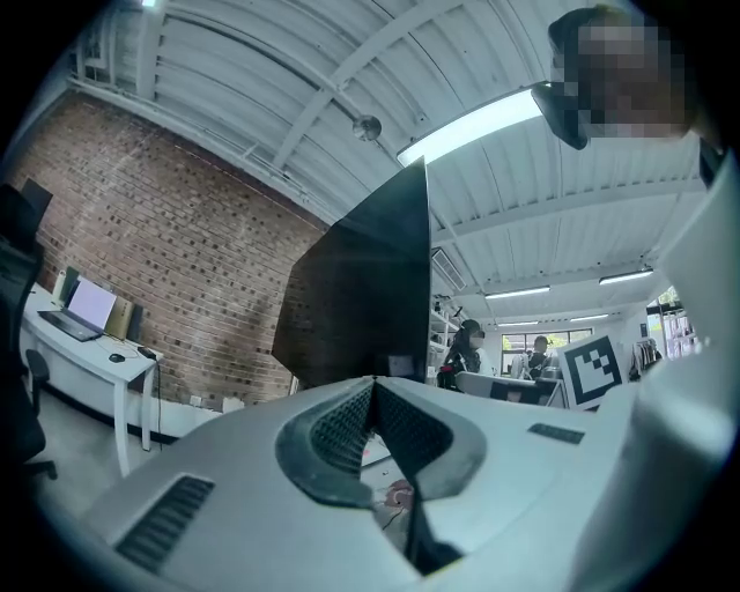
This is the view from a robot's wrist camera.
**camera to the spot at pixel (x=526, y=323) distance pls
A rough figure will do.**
roughly 3.8 meters

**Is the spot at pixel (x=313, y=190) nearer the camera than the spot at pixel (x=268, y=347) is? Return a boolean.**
false

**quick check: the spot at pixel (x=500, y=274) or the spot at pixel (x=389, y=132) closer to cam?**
the spot at pixel (x=389, y=132)

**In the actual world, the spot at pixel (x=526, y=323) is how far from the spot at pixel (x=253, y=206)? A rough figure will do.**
roughly 6.1 meters

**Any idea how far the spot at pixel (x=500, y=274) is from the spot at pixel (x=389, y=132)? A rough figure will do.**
roughly 2.9 meters

